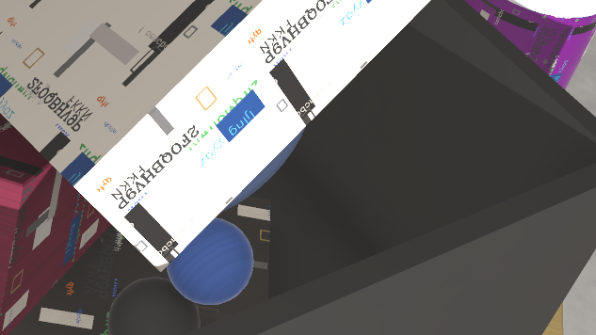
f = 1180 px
How much distance separates the camera from the ball located at [213, 264]?
Options: 20.4 inches | 32.5 inches
20.4 inches

Guess how far the point at [29, 168] is from the lens.
Options: 6.4 inches | 17.5 inches | 10.6 inches | 28.9 inches
17.5 inches

What distance is the point at [350, 139] from the camera at?
Options: 104.8 inches | 65.8 inches | 41.4 inches | 26.0 inches
26.0 inches

What's the range from the camera to the point at [271, 282]?
Options: 15.1 inches | 25.2 inches | 42.3 inches
25.2 inches

How far is the point at [486, 124] from where the picture was taken?
Options: 22.6 inches | 12.0 inches
22.6 inches

Depth reading at the point at [564, 80]?
Options: 56.6 inches | 26.1 inches
26.1 inches

The point at [350, 139] and the ball located at [213, 264]: distance?
Options: 6.6 inches | 12.4 inches | 23.4 inches
6.6 inches

Tell me how far into the scene the point at [19, 299] sits, measured from the camera.
Options: 4.8 inches | 9.4 inches | 18.4 inches
18.4 inches

